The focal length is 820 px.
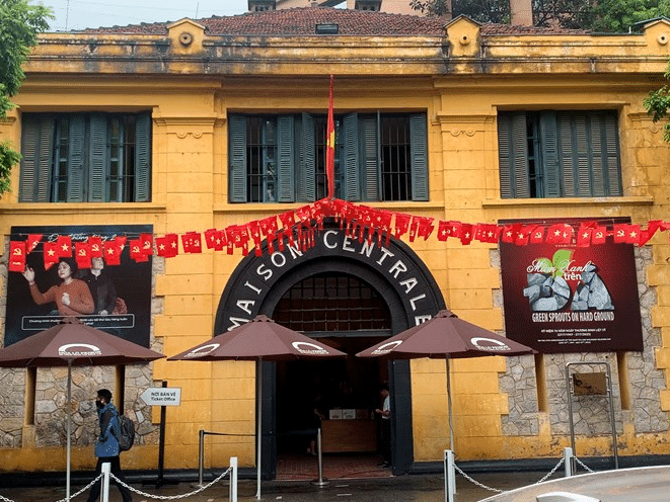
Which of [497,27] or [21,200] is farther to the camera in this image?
[497,27]

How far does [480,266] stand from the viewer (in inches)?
637

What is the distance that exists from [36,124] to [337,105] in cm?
612

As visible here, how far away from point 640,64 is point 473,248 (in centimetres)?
523

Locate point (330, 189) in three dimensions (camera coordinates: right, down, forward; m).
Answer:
(-0.08, -1.17, 15.56)

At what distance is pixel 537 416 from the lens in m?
15.7

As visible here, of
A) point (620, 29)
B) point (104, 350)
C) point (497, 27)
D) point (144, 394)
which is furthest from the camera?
point (620, 29)

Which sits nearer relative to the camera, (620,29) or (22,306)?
(22,306)

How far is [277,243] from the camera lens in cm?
1616

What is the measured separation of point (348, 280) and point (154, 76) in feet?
18.6

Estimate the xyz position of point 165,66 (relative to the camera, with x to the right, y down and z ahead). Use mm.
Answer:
(-3385, -3700, 16327)

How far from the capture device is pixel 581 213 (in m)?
16.4

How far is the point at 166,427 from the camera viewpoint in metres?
15.3

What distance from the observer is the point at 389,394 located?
15925mm

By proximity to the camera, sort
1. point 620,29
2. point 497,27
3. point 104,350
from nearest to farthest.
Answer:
point 104,350, point 497,27, point 620,29

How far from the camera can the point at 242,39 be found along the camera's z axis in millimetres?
16727

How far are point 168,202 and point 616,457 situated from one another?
9730 mm

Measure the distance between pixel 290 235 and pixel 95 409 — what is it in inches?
195

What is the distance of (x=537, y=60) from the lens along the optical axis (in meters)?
16.7

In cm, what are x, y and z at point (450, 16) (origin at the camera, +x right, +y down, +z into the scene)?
(443, -899, 3122)

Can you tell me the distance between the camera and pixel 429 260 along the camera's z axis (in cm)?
1627

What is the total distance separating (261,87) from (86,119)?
364cm

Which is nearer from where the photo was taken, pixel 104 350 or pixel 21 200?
pixel 104 350
